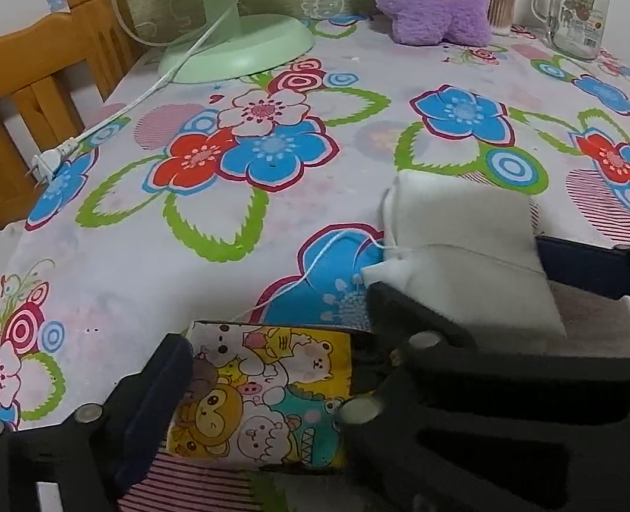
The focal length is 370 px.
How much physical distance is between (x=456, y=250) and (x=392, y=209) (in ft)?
0.140

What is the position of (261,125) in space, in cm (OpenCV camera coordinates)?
(-3.7, -9.1, 24.3)

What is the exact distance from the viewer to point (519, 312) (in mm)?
118

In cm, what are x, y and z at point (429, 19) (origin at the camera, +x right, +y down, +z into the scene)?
(12.0, -24.2, 30.8)

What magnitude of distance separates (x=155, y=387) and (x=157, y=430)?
11 mm

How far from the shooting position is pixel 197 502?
10.3 cm

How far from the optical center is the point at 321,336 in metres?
0.117

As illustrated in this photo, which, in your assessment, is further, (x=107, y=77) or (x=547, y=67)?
(x=107, y=77)

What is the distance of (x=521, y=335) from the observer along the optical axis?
0.375 ft

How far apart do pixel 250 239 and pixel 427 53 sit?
0.931 ft

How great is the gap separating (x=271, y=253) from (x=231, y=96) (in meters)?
0.177

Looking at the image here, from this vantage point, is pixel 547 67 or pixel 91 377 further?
pixel 547 67

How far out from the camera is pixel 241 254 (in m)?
0.171

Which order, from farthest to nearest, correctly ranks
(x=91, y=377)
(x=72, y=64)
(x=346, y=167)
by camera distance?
(x=72, y=64) → (x=346, y=167) → (x=91, y=377)

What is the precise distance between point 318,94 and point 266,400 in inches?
9.34

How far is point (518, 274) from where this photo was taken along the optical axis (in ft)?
0.426

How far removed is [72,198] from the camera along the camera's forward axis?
0.211 meters

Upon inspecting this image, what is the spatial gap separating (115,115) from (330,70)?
20.0cm

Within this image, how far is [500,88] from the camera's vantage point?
10.51 inches

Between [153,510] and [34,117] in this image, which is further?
[34,117]

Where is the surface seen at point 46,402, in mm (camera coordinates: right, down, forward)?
(-122, 68, 124)

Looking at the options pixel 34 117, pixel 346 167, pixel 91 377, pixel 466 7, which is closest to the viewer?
pixel 91 377

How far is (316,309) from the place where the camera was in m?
0.150
